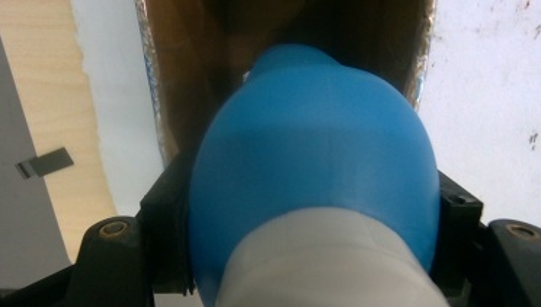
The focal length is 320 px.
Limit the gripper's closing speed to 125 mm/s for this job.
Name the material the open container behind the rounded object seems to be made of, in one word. Cardboard
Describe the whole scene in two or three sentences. A rounded blue object with a pale grey end fills the middle of the view, with black gripper parts on both sides of it. Behind it is an open brown box on a pale surface. A strip of light wood and a small dark grey strip are visible at the left.
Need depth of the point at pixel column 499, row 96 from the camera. 28.7 cm
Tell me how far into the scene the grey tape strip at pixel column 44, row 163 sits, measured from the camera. 31.9 cm
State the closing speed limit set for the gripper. The gripper's closing speed limit is 125 mm/s.
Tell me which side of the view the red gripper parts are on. The gripper parts are black, not red, and they appear on both the left and right sides.
